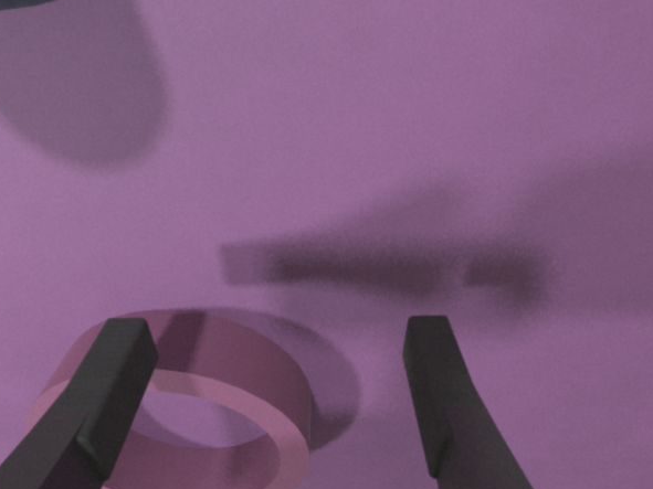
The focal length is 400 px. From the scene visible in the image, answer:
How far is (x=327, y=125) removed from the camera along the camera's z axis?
0.325 ft

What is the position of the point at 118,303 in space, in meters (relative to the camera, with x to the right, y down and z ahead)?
(-0.068, 0.019, 0.131)

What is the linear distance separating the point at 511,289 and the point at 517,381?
0.049m

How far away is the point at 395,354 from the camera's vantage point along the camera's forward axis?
14.7 cm

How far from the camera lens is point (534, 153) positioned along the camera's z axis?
4.08 inches

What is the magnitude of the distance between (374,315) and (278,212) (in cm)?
4.9

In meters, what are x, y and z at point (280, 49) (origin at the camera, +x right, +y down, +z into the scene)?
(-0.010, -0.043, 0.089)

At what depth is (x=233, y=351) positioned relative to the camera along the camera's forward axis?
0.127m

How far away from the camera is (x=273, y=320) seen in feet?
0.448

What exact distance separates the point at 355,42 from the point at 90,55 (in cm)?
5.9

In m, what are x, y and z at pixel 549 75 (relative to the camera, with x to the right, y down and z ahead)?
(0.051, -0.039, 0.093)

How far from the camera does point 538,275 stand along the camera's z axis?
0.414 ft

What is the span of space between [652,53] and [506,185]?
0.040m

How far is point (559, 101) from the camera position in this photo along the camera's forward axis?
3.79 inches

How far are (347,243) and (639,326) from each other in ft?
0.349

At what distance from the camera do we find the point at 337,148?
10.2cm

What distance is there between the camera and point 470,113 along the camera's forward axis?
9.8 centimetres

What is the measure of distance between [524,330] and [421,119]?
0.086 metres
